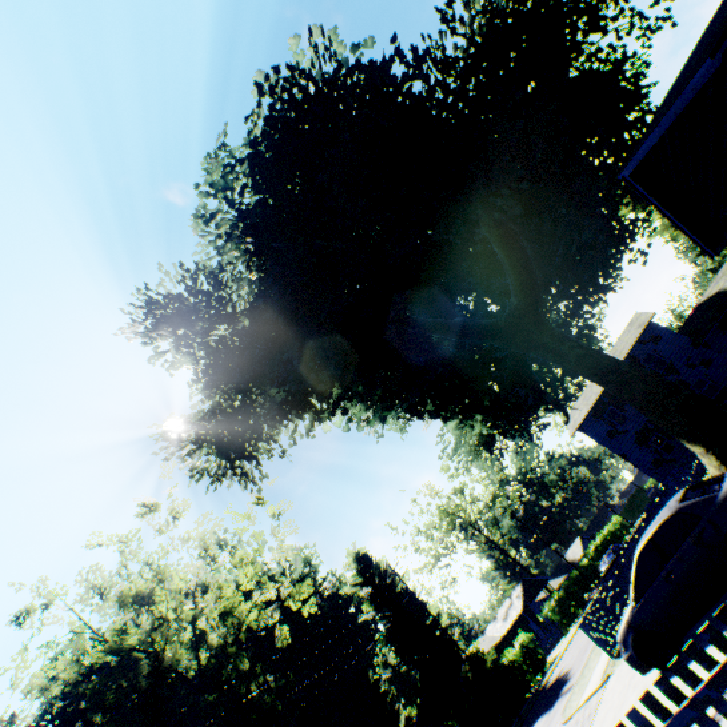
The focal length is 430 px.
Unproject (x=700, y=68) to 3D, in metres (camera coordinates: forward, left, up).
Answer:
(5.95, -4.90, 4.29)

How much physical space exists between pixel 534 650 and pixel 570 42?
42.3 m

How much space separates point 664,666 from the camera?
8600 millimetres

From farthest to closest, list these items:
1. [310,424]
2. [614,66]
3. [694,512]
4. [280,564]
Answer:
[280,564]
[310,424]
[614,66]
[694,512]

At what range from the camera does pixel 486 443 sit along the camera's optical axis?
2492cm

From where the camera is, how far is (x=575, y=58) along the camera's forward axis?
688 inches

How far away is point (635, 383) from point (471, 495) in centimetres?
6341

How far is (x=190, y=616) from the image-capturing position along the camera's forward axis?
23920 millimetres

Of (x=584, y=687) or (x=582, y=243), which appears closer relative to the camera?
(x=584, y=687)

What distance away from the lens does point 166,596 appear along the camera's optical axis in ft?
82.6

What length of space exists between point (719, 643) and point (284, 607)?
56034mm

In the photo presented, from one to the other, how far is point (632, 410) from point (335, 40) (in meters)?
32.0

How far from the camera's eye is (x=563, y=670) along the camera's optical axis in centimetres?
2480

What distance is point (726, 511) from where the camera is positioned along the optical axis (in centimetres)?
776

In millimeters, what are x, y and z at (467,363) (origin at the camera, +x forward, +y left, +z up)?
(24434, -5984, 65)

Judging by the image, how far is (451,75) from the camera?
1692 cm

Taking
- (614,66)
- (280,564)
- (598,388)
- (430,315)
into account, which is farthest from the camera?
(280,564)

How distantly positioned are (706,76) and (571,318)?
22636 millimetres

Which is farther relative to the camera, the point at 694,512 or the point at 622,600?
the point at 622,600

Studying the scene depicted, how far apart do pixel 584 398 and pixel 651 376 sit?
20226 millimetres

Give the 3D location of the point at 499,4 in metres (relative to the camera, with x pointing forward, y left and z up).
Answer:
(15.92, -5.28, 13.95)

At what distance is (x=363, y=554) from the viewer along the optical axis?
43.4 meters
